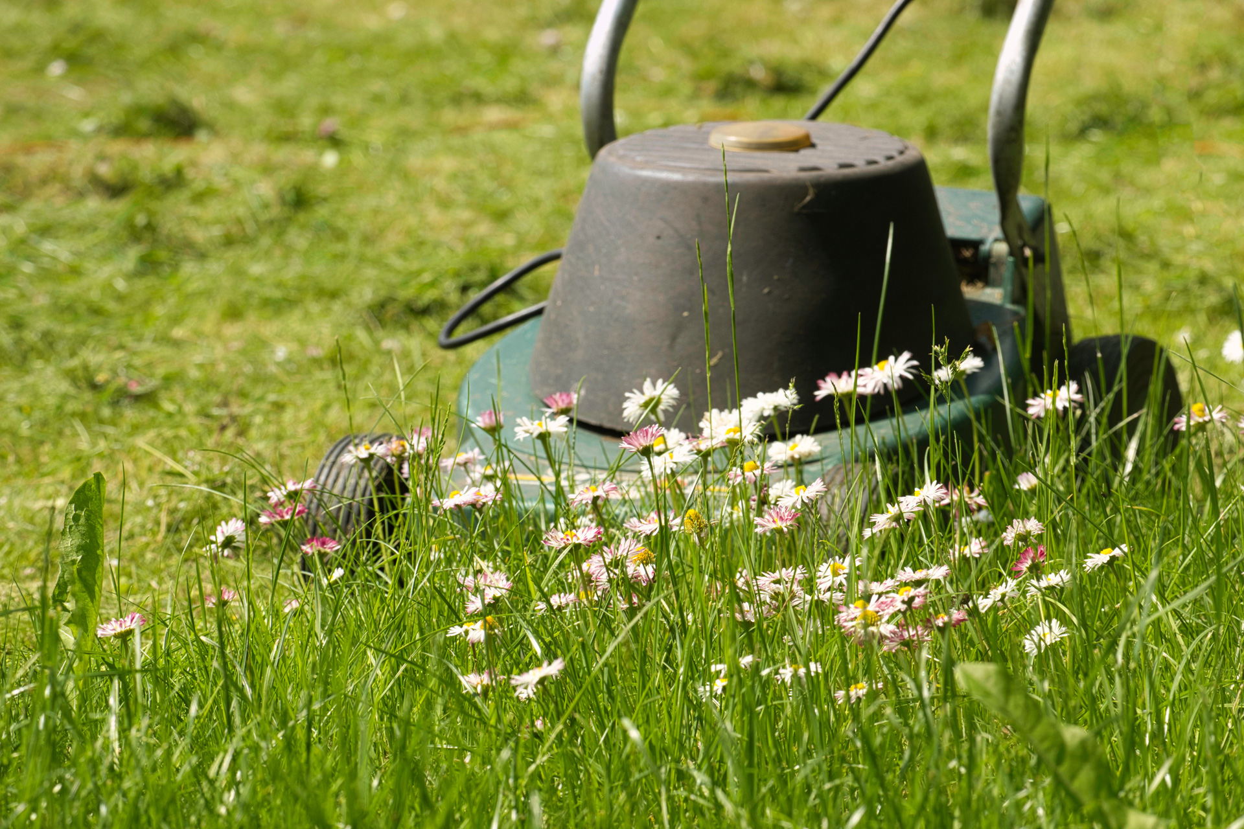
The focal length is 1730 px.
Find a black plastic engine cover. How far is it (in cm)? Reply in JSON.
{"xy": [773, 270], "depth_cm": 107.2}
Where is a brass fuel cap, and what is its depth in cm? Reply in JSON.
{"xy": [760, 137], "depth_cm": 113.2}
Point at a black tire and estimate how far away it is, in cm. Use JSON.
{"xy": [1127, 386], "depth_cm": 120.8}
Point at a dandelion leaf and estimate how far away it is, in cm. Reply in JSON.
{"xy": [82, 559], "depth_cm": 87.7}
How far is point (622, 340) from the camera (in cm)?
110.2
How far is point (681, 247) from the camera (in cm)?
107.8
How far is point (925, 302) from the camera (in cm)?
111.3
